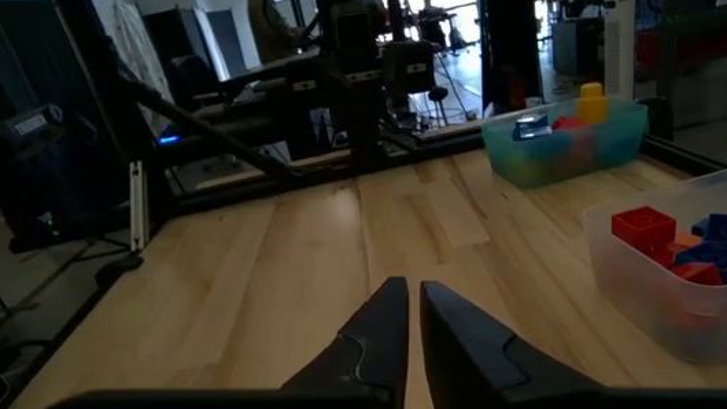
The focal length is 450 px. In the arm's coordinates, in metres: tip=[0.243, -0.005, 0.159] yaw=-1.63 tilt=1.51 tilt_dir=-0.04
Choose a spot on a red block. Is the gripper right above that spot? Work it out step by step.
Red block: at (642, 225)
Spot straight below the gripper: below the image
Gap right in the image ≈ 0.175 m
Gap up in the image ≈ 0.226 m
Image right, in the arm's axes = (cos(yaw), sin(yaw)) = (cos(-1.63), sin(-1.63)) = (-0.059, -0.998)
Image up, in the arm's axes = (-sin(yaw), cos(yaw)) = (0.998, -0.059)
Move = gap right × image right + gap up × image up = 0.175 × (-0.059, -0.998) + 0.226 × (0.998, -0.059) = (0.215, -0.188) m
Goal = tip + move = (0.243, -0.005) + (0.215, -0.188) = (0.458, -0.193) m
Length of the move = √(0.215² + (-0.188)²) = 0.286 m
Lined up (within 0.02 m)? 0.286 ≥ 0.02, so no
